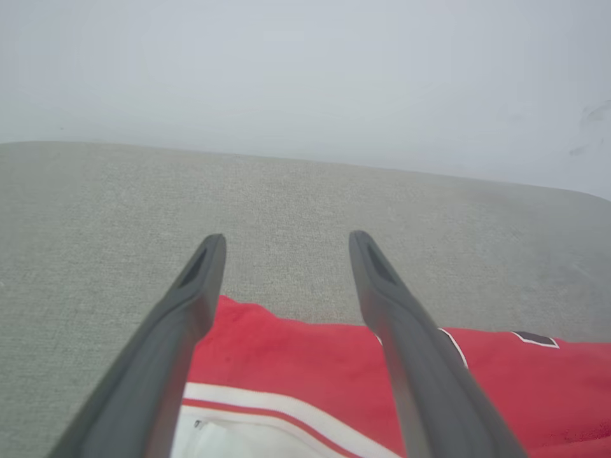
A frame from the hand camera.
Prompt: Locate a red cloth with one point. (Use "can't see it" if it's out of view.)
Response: 291,362

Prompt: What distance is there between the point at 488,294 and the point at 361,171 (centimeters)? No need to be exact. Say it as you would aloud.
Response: Twenty-five centimetres

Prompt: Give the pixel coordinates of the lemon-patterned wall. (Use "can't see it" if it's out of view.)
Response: can't see it

